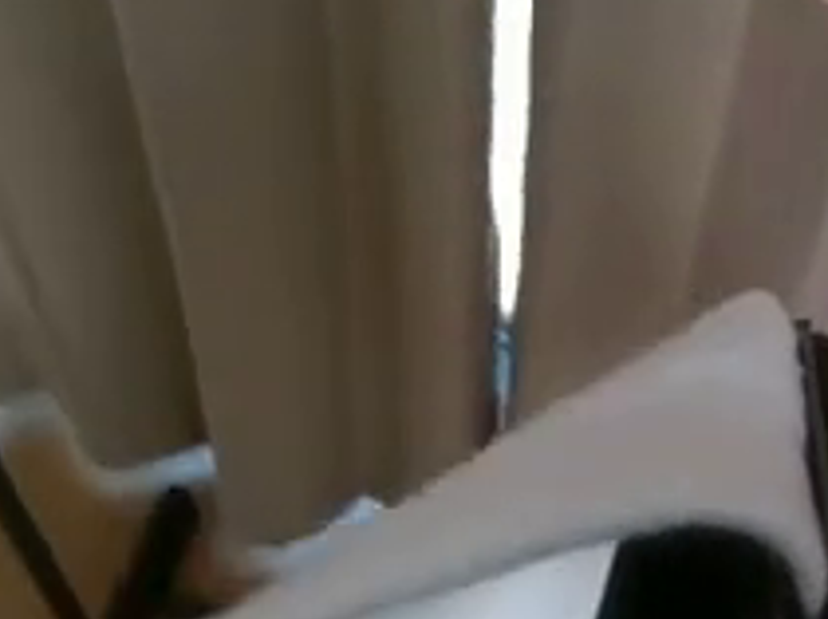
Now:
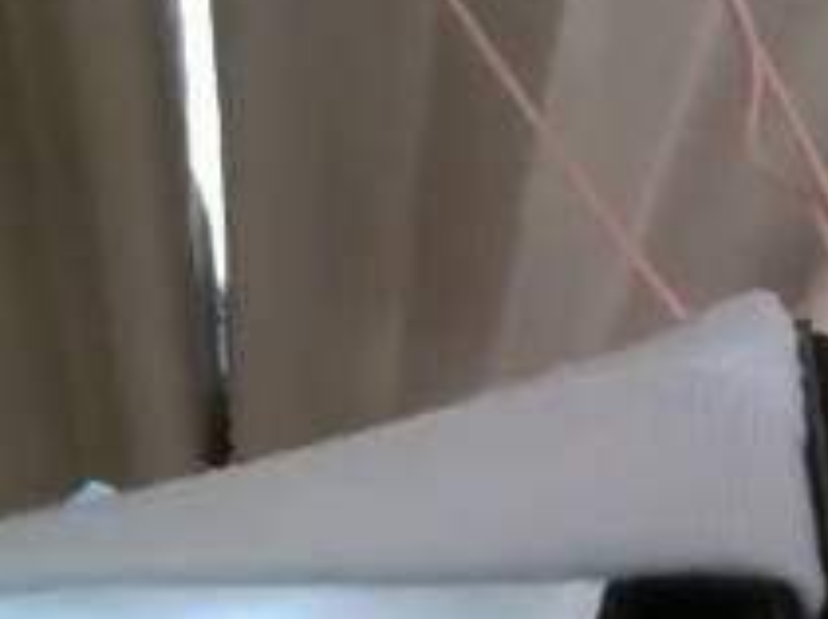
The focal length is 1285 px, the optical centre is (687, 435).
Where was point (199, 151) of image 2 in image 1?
[500, 172]
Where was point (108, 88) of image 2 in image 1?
[420, 111]
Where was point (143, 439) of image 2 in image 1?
[418, 459]
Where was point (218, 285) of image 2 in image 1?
[504, 310]
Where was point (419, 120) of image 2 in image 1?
[716, 138]
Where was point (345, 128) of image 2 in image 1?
[643, 147]
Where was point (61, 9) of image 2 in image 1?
[382, 36]
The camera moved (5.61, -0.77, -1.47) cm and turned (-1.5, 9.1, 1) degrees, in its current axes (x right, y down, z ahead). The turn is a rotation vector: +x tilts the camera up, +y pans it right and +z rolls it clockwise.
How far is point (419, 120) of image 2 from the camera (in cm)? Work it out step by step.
Same point in image 1: (716, 138)
Lens distortion: small
With the camera's turn undone = (716, 138) rotated by (1.5, -9.1, -1) degrees = (505, 101)
Disparity in x = 505 - 419 = 86 px
Pixels from centre = 505 - 687 = -182 px
Depth = (focal length · move right - pixels from centre · move ahead) / disparity = (1285 · 5.61 - (-182) · (-1.47)) / 86 = (7208.85 - 267.54) / 86 = 6941.31 / 86 = 80.7 cm
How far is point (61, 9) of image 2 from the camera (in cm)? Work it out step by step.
Same point in image 1: (382, 36)
Lens distortion: too large to triangulate
Depth ≈ 71.5 cm
